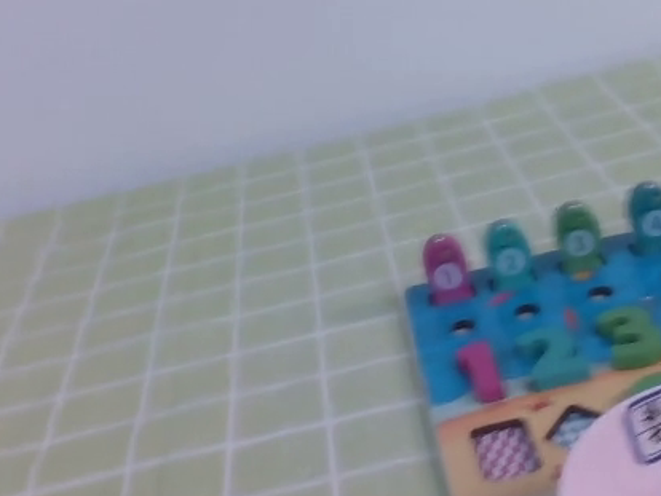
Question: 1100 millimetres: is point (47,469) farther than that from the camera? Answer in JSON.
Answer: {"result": false}

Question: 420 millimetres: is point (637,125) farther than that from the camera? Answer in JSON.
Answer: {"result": true}

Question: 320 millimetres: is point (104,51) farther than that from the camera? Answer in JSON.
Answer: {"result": true}

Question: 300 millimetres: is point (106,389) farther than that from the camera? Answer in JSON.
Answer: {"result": true}

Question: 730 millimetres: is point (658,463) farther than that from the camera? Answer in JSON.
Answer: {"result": false}

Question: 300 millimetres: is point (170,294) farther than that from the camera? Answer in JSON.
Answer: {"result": true}

